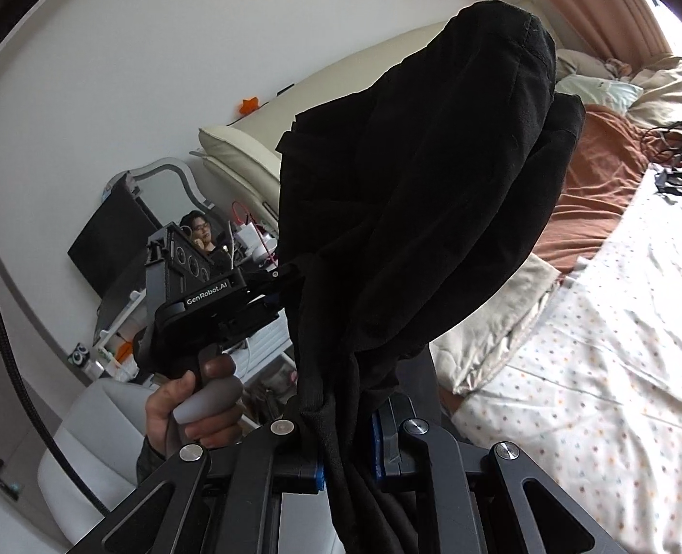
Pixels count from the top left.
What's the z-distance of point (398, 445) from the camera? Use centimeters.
7.4 centimeters
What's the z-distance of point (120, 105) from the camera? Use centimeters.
71.2 centimeters
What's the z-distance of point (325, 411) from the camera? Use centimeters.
7.9 centimeters
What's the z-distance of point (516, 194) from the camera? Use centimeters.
8.0 centimeters
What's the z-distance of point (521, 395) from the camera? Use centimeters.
33.8 centimeters
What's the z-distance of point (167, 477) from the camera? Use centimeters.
5.3 centimeters
